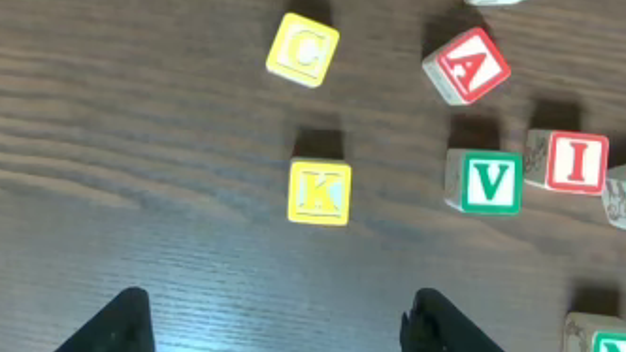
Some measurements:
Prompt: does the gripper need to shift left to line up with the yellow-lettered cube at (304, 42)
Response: no

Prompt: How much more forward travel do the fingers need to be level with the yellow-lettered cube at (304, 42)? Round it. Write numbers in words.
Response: twenty-two centimetres

